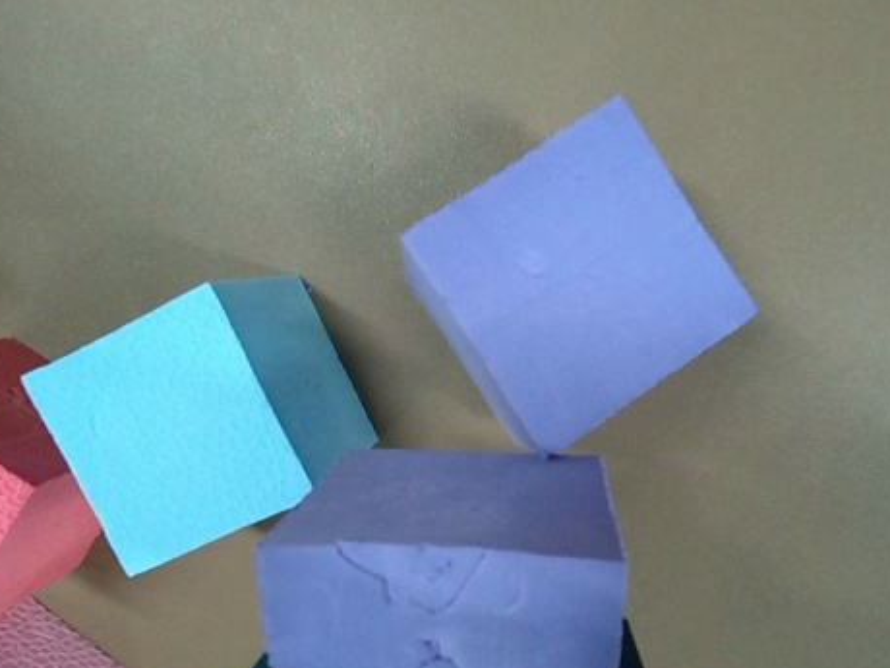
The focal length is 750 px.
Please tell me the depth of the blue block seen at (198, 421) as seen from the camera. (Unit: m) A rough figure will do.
approximately 0.19 metres
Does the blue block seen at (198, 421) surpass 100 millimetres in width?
nope
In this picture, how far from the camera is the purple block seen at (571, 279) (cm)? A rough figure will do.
approximately 17 centimetres
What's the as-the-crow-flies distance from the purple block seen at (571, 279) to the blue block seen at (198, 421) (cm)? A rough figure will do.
approximately 10 centimetres
